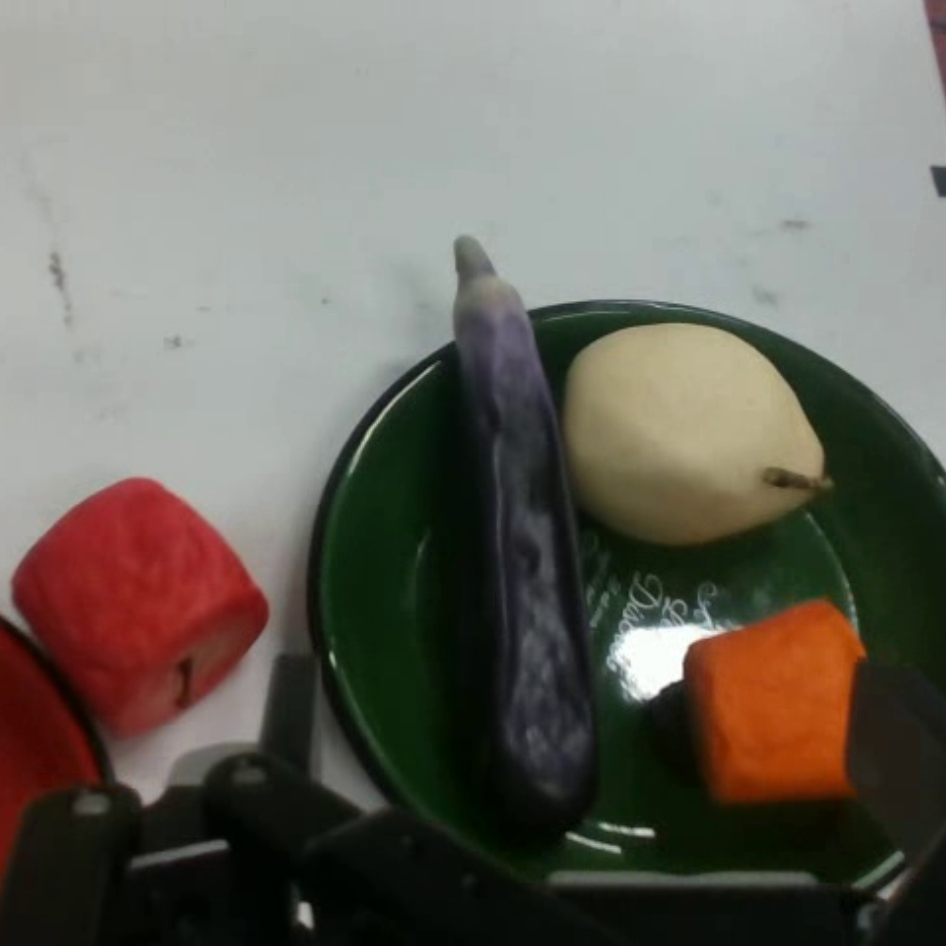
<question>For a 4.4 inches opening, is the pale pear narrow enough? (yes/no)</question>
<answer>Yes.</answer>
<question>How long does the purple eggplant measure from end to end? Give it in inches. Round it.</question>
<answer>Around 7 inches, longest side.</answer>
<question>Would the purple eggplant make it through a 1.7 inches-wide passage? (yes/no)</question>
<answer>Yes.</answer>
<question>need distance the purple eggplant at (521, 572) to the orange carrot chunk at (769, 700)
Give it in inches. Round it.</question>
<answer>About 3 inches apart.</answer>
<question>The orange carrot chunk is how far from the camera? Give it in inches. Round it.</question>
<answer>Estimated at 14 inches.</answer>
